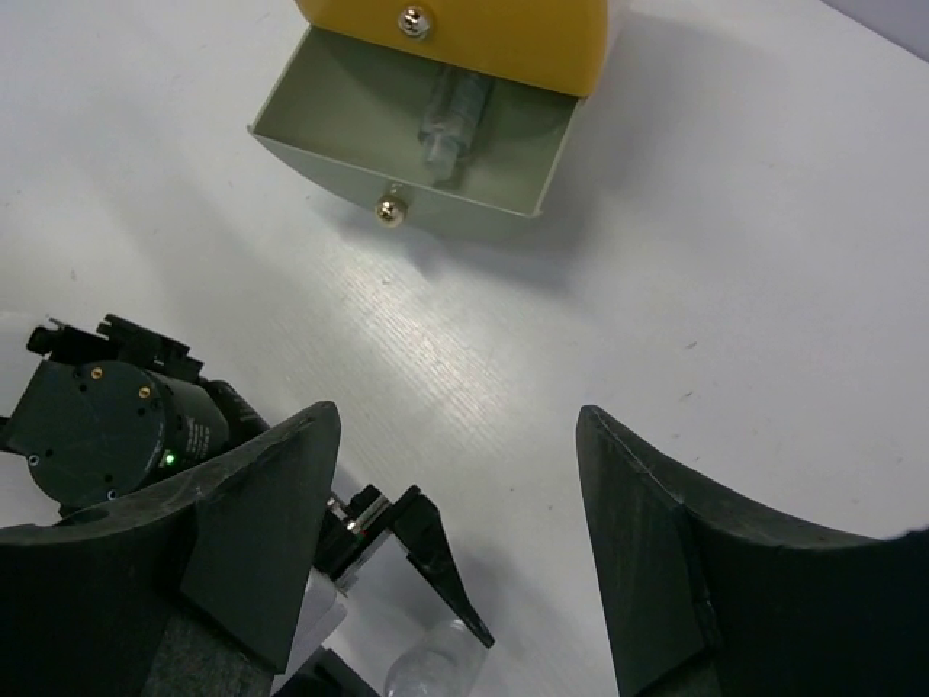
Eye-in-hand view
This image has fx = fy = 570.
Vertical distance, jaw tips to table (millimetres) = 260
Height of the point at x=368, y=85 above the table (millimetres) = 47
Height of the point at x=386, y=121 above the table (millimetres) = 34
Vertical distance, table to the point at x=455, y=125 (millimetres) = 52
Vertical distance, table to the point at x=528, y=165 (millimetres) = 30
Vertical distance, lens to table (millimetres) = 407
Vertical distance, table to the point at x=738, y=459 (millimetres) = 0
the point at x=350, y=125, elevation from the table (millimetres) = 43
